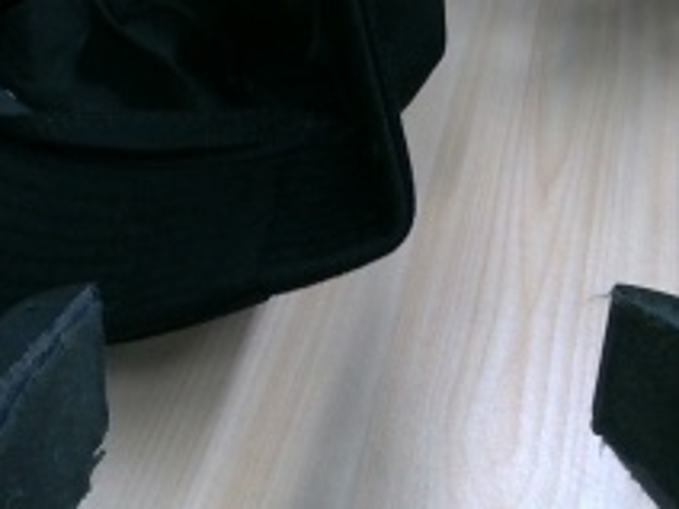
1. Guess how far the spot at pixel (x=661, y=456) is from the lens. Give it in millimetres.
88 mm.
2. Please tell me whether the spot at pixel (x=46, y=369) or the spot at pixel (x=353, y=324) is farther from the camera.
The spot at pixel (x=353, y=324).
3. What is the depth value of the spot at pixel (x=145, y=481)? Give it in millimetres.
164 mm.
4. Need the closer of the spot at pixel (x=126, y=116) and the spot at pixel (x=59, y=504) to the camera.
The spot at pixel (x=59, y=504).
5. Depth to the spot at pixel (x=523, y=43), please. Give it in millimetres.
299 mm.
